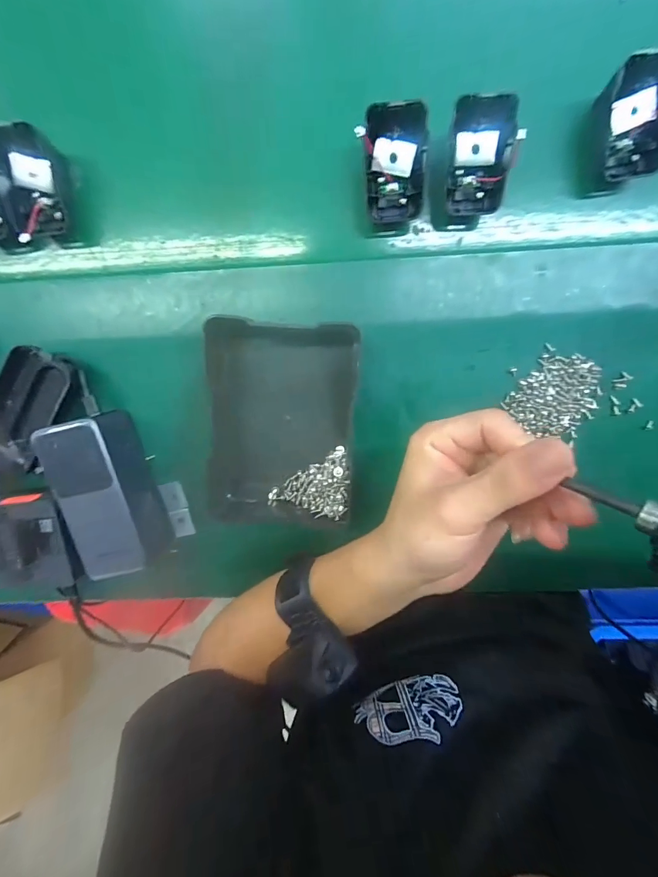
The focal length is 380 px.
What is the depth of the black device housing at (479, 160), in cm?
27.5
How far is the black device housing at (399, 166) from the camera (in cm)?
27.6
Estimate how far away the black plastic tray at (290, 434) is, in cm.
31.7
